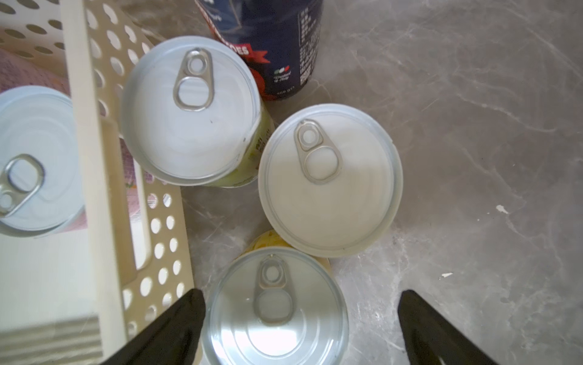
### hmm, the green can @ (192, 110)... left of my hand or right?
Looks like left.

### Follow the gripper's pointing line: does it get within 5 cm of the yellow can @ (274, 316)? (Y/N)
Y

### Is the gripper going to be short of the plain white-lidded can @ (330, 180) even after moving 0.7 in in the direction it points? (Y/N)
Y

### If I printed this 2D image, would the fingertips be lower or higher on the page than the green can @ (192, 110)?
In the 2D image, the fingertips appear lower than the green can @ (192, 110).

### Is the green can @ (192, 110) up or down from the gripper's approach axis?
It's up in the gripper's frame.

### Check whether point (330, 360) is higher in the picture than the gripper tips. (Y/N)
N.

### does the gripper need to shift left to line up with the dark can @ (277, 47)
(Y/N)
Y

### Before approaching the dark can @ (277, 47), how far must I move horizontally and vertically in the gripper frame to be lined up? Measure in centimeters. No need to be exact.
Go 1 cm left and 10 cm up.

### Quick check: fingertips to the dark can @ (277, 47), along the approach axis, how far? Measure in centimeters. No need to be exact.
That'd be 6 cm.

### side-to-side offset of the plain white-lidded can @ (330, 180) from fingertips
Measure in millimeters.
16 mm right or so.

